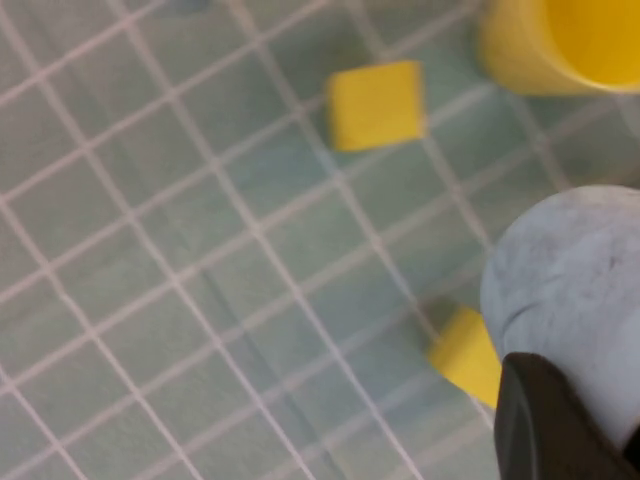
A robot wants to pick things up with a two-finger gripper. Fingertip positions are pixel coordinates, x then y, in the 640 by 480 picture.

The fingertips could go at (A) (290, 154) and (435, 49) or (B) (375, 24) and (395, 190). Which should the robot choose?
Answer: B

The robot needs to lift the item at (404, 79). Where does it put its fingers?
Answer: [[309, 119], [428, 107]]

